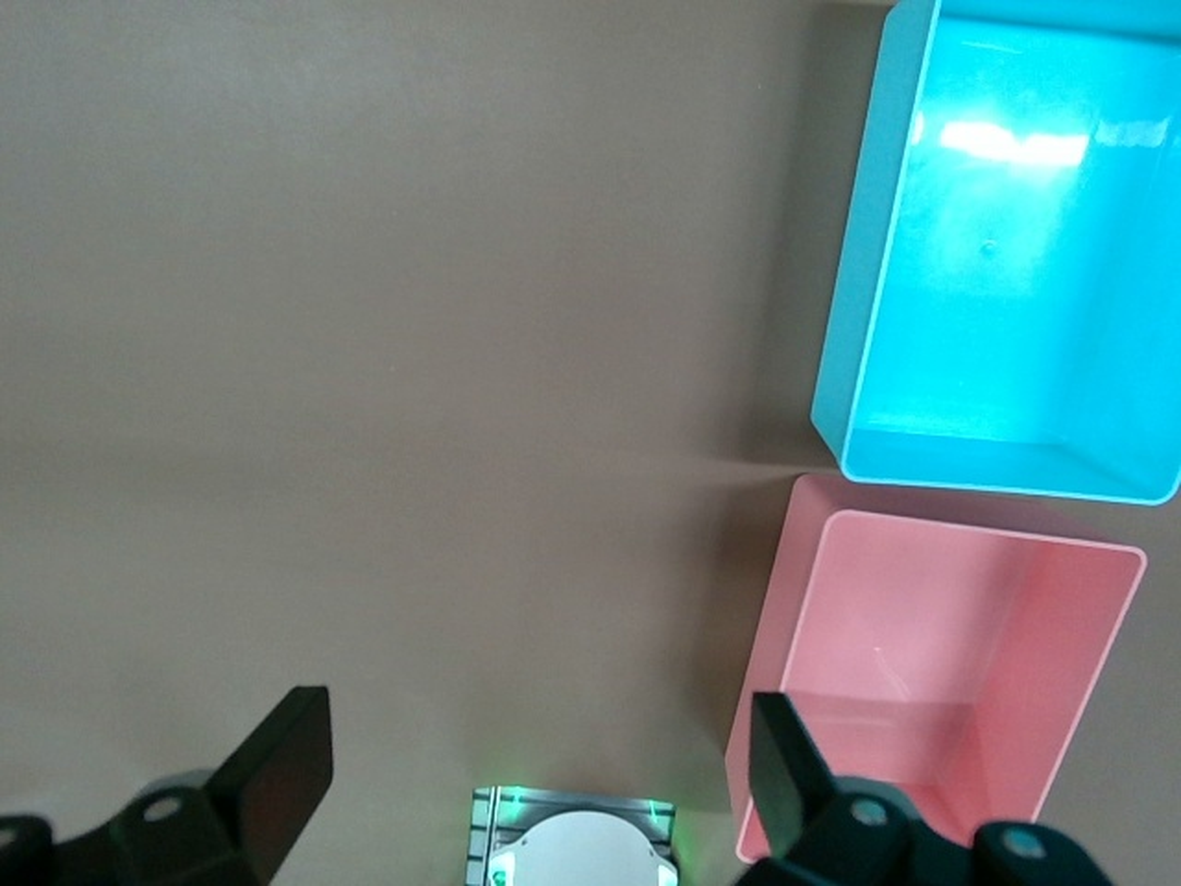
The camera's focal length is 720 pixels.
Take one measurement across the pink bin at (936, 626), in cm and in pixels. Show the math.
Actual size ~ 23.9 cm
Opposite edges: (755, 647), (1073, 728)
Apparent size = sqrt((1073 - 755)**2 + (728 - 647)**2) = 328 px
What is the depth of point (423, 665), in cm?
60.4
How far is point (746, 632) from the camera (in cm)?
60.5
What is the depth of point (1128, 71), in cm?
48.2
